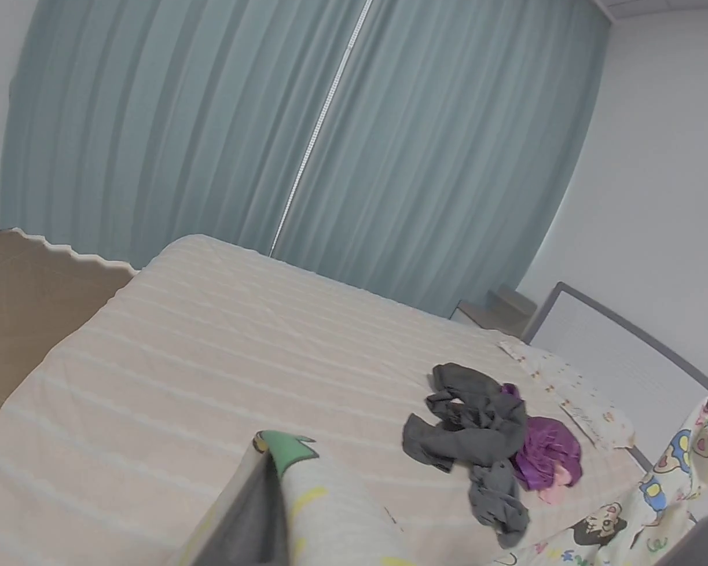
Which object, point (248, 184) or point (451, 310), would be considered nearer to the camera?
point (248, 184)

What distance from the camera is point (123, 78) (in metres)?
0.990

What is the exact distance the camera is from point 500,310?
197.0 cm

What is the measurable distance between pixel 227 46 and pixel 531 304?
223.5 centimetres

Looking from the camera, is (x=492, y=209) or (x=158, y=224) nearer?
(x=158, y=224)

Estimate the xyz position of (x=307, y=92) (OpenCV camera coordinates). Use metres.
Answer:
(-0.188, -0.890, 1.251)

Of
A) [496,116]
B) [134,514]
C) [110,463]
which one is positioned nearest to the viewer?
[134,514]

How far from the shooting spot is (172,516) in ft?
0.794

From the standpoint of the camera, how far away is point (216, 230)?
4.530 feet

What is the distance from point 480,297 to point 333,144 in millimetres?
1368

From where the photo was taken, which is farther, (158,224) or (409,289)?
(409,289)

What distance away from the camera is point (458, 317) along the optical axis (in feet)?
6.530

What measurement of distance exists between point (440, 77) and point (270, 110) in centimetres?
88.6

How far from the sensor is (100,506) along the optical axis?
0.662 ft

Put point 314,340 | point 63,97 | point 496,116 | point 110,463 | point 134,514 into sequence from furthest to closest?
point 496,116, point 63,97, point 314,340, point 110,463, point 134,514

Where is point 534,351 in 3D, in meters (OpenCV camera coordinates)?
(0.891, 0.321, 1.372)

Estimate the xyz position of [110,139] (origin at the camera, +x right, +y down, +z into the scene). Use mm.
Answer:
(-1165, -736, 1085)

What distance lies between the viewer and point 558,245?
181.1cm

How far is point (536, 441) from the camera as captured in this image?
62.9cm

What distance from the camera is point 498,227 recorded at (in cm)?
181.1

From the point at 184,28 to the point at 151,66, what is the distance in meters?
0.241

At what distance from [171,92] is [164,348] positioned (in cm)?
128.8

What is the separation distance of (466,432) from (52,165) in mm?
2060
